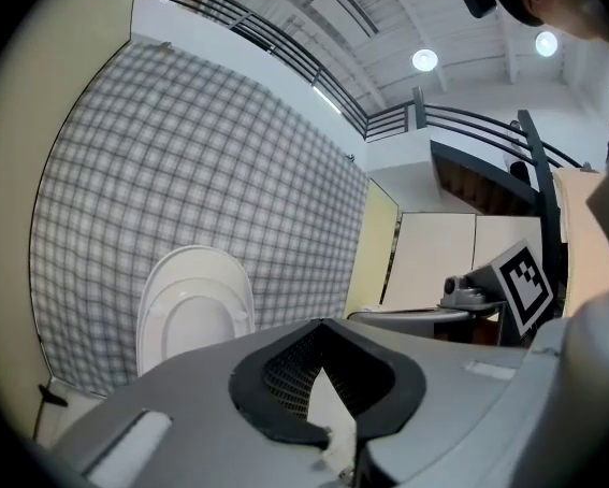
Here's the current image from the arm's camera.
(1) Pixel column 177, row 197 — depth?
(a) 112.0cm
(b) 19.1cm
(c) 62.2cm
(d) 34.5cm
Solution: d
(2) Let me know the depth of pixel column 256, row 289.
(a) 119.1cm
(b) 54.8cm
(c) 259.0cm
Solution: b
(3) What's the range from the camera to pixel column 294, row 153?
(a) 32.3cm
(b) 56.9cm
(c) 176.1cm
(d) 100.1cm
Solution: b
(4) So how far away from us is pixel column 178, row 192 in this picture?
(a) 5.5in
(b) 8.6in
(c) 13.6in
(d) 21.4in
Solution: c
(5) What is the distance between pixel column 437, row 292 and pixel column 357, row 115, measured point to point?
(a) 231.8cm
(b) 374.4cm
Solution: a
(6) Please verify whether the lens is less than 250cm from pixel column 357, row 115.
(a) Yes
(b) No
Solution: a
